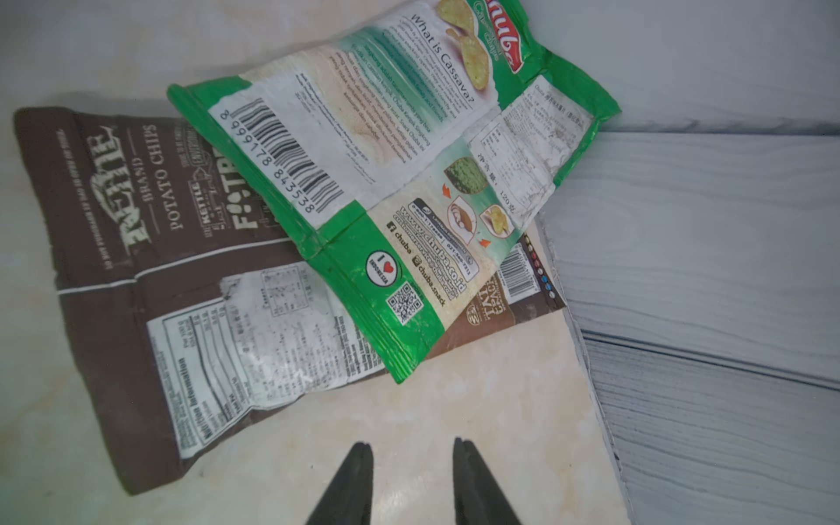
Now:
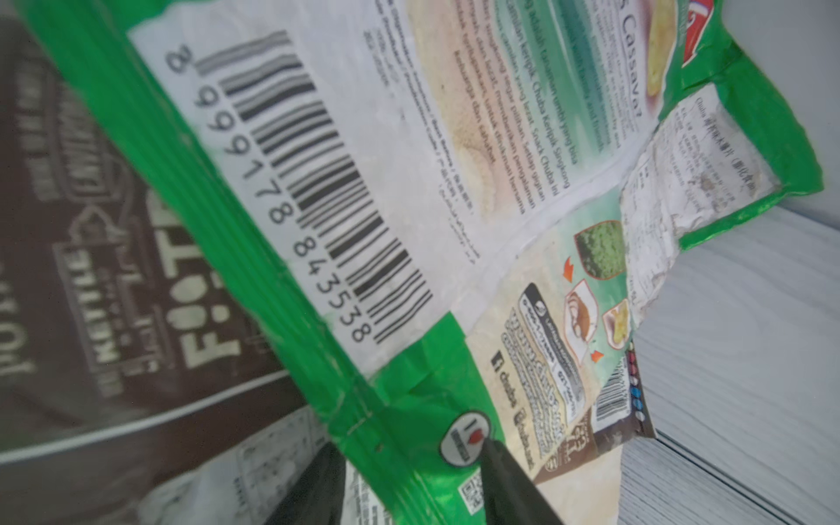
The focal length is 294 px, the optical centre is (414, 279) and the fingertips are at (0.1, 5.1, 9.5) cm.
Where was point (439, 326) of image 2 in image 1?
[350, 205]
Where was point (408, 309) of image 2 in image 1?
[330, 196]
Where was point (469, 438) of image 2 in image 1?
[383, 267]
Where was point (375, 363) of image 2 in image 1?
[318, 222]
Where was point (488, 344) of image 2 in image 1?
[383, 217]
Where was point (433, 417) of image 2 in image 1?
[357, 251]
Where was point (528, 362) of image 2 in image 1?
[417, 233]
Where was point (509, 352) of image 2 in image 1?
[400, 224]
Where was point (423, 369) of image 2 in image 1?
[343, 224]
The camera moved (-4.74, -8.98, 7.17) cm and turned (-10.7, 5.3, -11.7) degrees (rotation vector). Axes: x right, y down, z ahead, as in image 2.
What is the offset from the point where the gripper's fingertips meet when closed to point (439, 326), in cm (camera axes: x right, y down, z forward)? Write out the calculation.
In image 1: (350, 205)
Lens distortion: small
Corrected for the turn = (350, 205) rotated by (10.7, -5.3, 11.7) degrees = (339, 125)
Parallax in y = 125 − 326 = -201 px
Pixels from centre = 125 − 279 = -154 px
Depth = (focal length × move down − pixels from centre × move ahead) / parallax = (294 × (-8.98) − (-154) × 7.17) / (-201) = (-2640.12 − (-1104.18)) / (-201) = -1535.94 / (-201) = 7.6 cm
Right of the camera = (x − centre x) × depth / focal length = (439 − 414) × 7.6 / 294 = 0.6 cm
Down from the camera = (y − centre y) × depth / focal length = (326 − 279) × 7.6 / 294 = 1.2 cm
Offset = (right, down, depth) − fingertips = (0.6, 1.2, 7.6) − (0.1, 5.1, 9.5) = (0.5, -3.9, -1.9) cm
Is that point where the fingertips would close? no
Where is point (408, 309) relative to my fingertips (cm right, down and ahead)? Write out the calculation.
In image 1: (330, 196)
Lens distortion: small
Corrected for the turn = (330, 196) rotated by (10.7, -5.3, 11.7) degrees = (318, 109)
Parallax in y = 109 − 309 = -200 px
Pixels from centre = 109 − 279 = -170 px
Depth = (focal length × move down − pixels from centre × move ahead) / parallax = (294 × (-8.98) − (-170) × 7.17) / (-200) = (-2640.12 − (-1218.9)) / (-200) = -1421.22 / (-200) = 7.1 cm
Right of the camera = (x − centre x) × depth / focal length = (408 − 414) × 7.1 / 294 = -0.1 cm
Down from the camera = (y − centre y) × depth / focal length = (309 − 279) × 7.1 / 294 = 0.7 cm
Offset = (right, down, depth) − fingertips = (-0.1, 0.7, 7.1) − (0.1, 5.1, 9.5) = (-0.2, -4.4, -2.4) cm
Is that point where the fingertips would close? no
